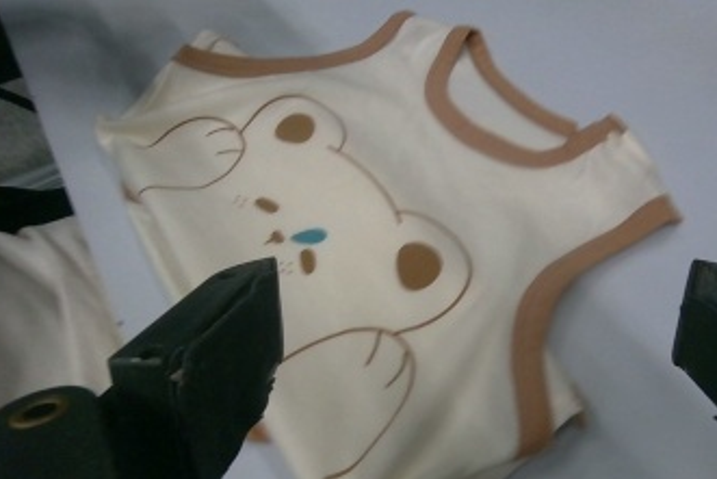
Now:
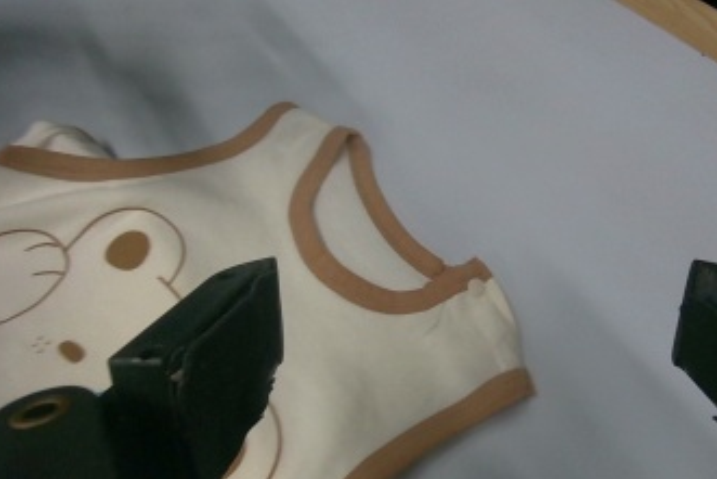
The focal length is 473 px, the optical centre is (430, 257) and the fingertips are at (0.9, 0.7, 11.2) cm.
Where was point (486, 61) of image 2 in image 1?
out of view
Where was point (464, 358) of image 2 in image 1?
[613, 193]
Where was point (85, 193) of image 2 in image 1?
[249, 87]
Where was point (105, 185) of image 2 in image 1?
[264, 80]
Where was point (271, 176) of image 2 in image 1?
[404, 72]
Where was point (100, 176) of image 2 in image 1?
[259, 73]
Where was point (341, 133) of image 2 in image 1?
[460, 33]
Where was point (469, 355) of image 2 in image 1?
[618, 190]
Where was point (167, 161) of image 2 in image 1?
[314, 60]
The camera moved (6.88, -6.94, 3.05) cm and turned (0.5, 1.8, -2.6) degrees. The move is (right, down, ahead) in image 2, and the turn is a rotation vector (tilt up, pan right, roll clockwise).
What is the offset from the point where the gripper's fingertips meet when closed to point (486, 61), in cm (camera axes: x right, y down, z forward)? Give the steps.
Same point in image 1: out of view, so can't triangulate
Estimated depth ~ 32.2 cm
Right of the camera = (x - centre x) * depth / focal length = (486 - 430) * 32.2 / 473 = 3.8 cm
Down from the camera = (y - centre y) * depth / focal length = (61 - 257) * 32.2 / 473 = -13.3 cm
Offset = (right, down, depth) - fingertips = (3.8, -13.3, 32.2) - (0.9, 0.7, 11.2) = (2.9, -14.0, 21.0) cm
Is that point where the fingertips would close? no
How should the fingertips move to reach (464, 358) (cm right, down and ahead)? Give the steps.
Same point in image 1: (613, 193)
Lens distortion: small
Corrected for the turn = (613, 193) rotated by (-0.5, -1.8, 2.6) degrees = (599, 206)
Parallax in y = 206 - 358 = -152 px
Pixels from centre = 206 - 257 = -51 px
Depth = (focal length * move down - pixels from centre * move ahead) / parallax = (473 * (-6.94) - (-51) * 3.05) / (-152) = (-3282.62 - (-155.55)) / (-152) = -3127.07 / (-152) = 20.6 cm
Right of the camera = (x - centre x) * depth / focal length = (464 - 430) * 20.6 / 473 = 1.5 cm
Down from the camera = (y - centre y) * depth / focal length = (358 - 257) * 20.6 / 473 = 4.4 cm
Offset = (right, down, depth) - fingertips = (1.5, 4.4, 20.6) - (0.9, 0.7, 11.2) = (0.6, 3.7, 9.4) cm
Is that point where the fingertips would close? no
